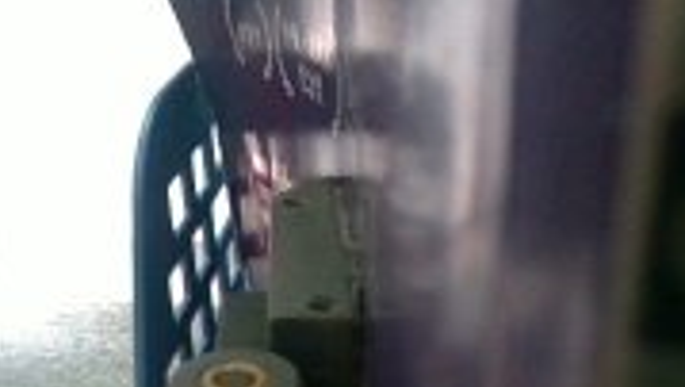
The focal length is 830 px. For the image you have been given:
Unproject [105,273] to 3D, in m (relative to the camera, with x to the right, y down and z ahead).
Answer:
(-0.526, 0.178, 1.820)

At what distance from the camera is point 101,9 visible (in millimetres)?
1599

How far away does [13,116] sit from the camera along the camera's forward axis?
171.3 cm

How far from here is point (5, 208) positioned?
71.23 inches

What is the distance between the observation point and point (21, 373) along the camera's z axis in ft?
4.933

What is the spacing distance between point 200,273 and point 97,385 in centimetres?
137.3

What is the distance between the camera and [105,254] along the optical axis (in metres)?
1.845

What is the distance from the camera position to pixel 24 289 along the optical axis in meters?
1.765

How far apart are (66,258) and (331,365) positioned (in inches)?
73.45

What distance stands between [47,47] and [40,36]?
2.6cm

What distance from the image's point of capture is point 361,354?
94 millimetres

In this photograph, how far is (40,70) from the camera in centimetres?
166.3

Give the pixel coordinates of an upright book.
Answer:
(568, 216)

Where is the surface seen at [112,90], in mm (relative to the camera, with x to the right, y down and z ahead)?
(-466, -209, 1669)
